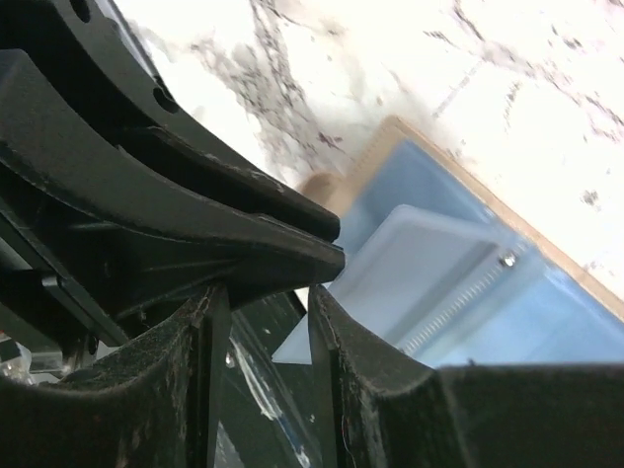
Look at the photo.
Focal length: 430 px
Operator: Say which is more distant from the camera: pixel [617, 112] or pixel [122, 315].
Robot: pixel [617, 112]
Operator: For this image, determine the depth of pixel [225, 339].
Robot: 142 millimeters
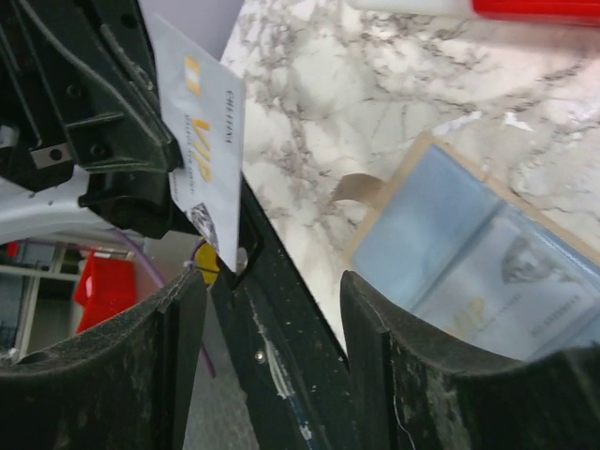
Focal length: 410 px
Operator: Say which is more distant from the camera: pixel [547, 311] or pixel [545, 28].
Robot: pixel [545, 28]
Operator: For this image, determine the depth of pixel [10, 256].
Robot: 2248 millimeters
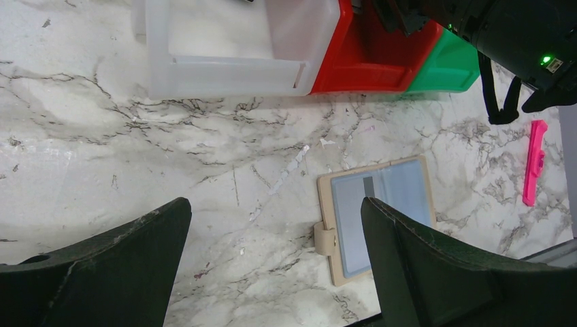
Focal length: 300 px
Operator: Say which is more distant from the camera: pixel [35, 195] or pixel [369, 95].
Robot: pixel [369, 95]
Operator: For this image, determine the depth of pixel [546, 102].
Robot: 169 millimeters
